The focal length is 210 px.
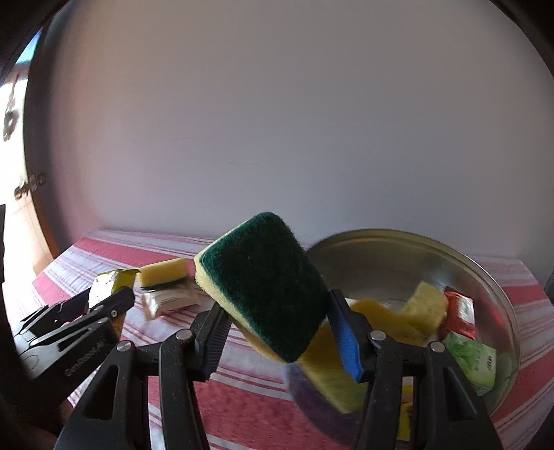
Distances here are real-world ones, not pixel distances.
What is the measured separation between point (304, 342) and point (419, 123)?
1.139 ft

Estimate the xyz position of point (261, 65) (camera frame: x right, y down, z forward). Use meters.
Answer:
(-0.028, -0.260, 0.243)

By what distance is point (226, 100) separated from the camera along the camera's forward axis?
280 millimetres

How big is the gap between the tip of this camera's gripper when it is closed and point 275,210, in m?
0.256

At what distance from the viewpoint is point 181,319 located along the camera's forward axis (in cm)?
24.9

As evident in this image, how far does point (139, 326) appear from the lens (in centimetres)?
22.8

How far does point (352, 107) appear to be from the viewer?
0.262m

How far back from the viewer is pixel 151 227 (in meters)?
0.421

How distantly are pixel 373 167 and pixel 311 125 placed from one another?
11.8 cm

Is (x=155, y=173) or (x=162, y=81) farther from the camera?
(x=155, y=173)

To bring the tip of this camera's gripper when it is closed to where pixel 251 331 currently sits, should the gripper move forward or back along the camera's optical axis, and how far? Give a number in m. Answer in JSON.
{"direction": "back", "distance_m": 0.035}

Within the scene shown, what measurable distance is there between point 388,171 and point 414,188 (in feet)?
0.197

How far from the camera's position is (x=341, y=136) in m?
0.291

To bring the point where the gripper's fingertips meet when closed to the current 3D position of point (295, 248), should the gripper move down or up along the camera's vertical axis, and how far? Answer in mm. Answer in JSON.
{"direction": "up", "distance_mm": 32}

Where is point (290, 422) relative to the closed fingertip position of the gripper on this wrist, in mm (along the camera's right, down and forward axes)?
(9, 132, 14)

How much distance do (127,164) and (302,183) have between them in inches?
14.47

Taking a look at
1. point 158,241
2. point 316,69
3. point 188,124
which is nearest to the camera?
point 316,69

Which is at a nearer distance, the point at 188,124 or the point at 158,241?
the point at 188,124

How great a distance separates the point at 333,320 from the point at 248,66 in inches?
13.58

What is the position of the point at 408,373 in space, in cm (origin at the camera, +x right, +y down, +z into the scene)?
(5.1, 5.3, 6.1)

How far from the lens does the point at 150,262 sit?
35.5 centimetres

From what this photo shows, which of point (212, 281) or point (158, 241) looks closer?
point (212, 281)

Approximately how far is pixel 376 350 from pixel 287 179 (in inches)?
12.08

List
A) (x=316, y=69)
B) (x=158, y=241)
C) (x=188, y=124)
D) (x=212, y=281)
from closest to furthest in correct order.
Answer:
(x=212, y=281)
(x=316, y=69)
(x=188, y=124)
(x=158, y=241)

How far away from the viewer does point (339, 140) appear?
0.295 metres

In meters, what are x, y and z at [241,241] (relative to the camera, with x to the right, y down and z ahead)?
(-0.018, 0.001, 0.099)

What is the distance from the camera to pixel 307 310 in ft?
0.348
